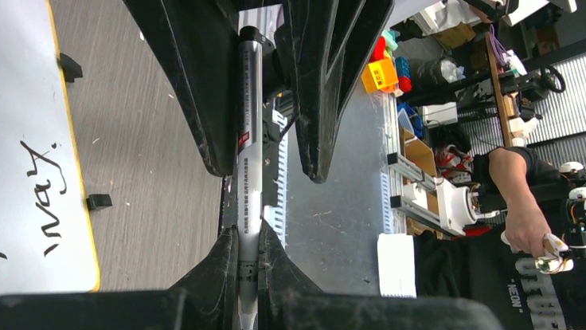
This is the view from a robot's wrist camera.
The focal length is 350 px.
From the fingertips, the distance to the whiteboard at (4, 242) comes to 15.1 centimetres.
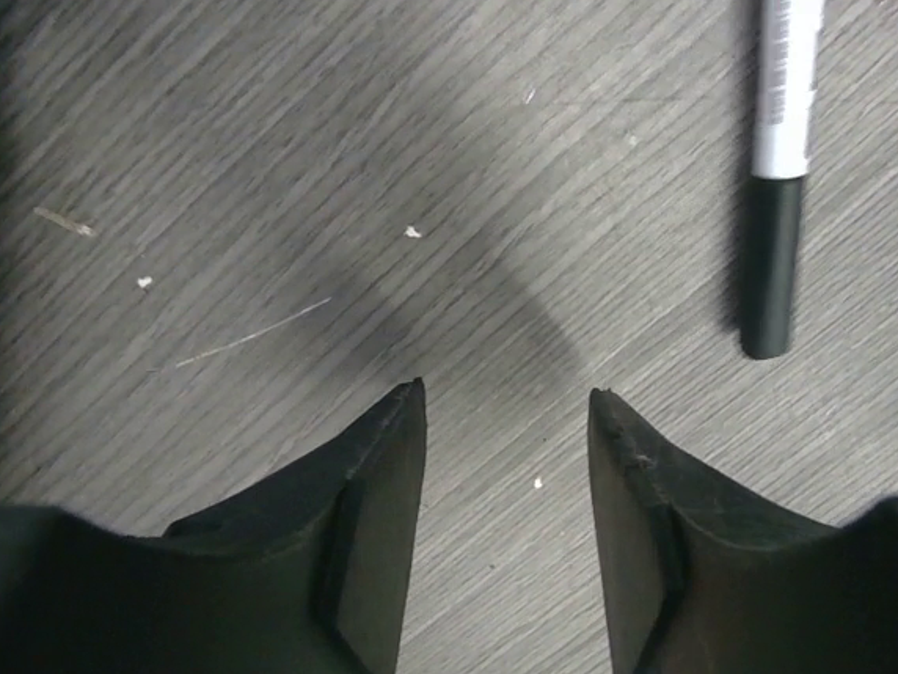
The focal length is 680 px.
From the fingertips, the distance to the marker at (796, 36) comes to 9.4 centimetres.
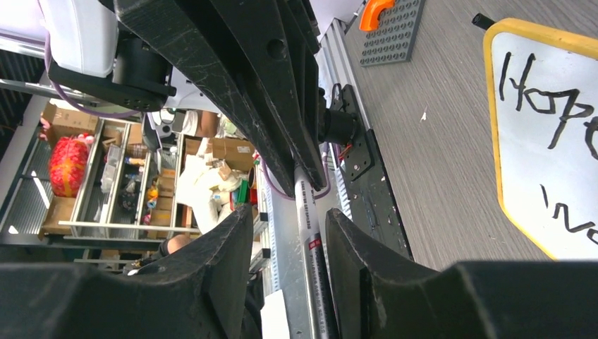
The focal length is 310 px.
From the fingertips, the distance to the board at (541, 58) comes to 14.7 centimetres.
